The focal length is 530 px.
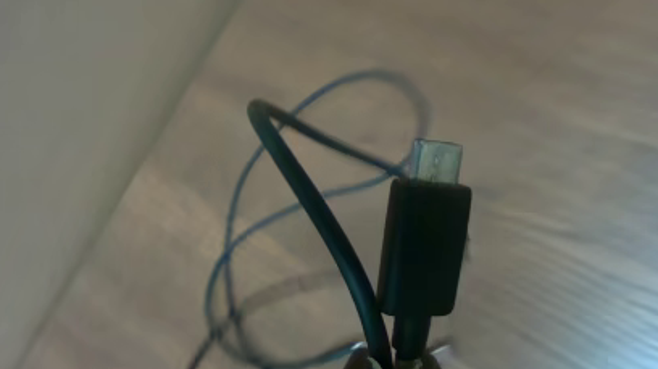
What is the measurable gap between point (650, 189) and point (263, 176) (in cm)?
31.8

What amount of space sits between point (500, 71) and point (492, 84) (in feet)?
0.042

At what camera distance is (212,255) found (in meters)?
0.482

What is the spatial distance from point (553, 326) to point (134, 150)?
41.6cm

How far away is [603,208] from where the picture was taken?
36.0 cm

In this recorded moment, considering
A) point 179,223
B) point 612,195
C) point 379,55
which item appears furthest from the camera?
point 179,223

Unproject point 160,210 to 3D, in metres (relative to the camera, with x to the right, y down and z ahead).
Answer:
(-0.156, 0.025, 0.518)

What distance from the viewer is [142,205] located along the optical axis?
52.7 cm

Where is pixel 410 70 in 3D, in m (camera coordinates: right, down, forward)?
(0.072, -0.100, 0.455)

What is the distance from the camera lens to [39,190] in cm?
48.0

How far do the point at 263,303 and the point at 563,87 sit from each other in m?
0.303

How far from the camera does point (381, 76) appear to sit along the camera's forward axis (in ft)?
1.522

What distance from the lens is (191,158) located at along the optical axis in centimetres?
52.1

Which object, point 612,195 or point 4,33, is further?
point 4,33

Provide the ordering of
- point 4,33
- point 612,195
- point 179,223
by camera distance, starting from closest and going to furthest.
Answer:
point 612,195 < point 4,33 < point 179,223

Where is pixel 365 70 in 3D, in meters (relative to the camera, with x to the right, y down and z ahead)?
(0.034, -0.103, 0.473)

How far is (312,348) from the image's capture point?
421 mm

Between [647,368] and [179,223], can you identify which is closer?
[647,368]

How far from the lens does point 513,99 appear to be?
41.0cm

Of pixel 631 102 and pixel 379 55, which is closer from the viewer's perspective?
pixel 631 102

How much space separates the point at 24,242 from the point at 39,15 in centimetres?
19.4

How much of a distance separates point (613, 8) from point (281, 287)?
35.6 cm

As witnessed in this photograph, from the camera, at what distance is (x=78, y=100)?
474 millimetres
